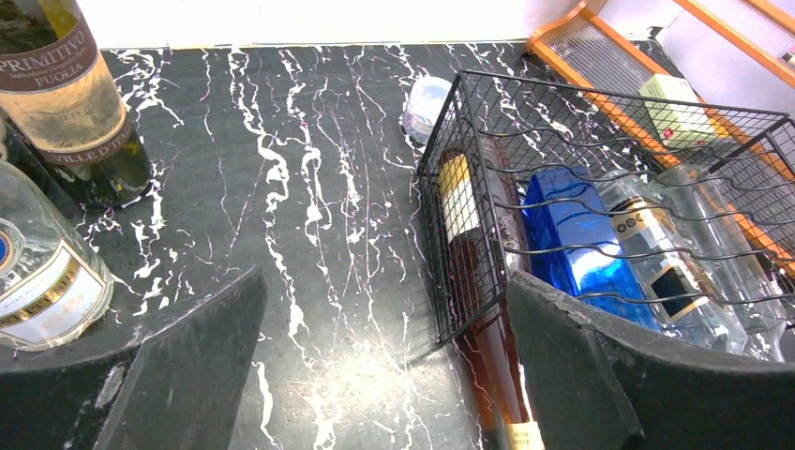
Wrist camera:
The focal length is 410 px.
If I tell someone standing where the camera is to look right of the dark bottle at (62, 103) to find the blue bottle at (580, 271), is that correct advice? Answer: yes
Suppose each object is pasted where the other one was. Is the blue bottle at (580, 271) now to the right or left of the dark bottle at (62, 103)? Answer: left
